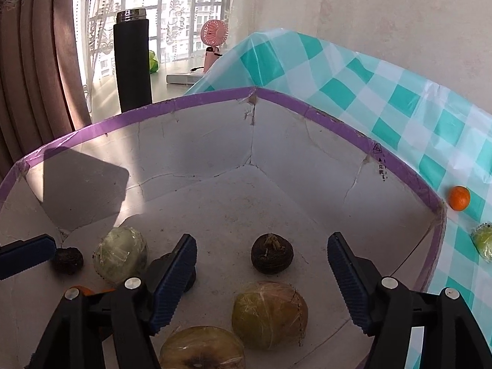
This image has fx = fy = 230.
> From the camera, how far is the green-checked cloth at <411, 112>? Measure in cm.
About 38.1 centimetres.
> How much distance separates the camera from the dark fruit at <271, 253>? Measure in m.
About 0.198 metres.
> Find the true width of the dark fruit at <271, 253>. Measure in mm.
About 39 millimetres.
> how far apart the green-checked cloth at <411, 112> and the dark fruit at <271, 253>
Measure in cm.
About 40.1 centimetres.
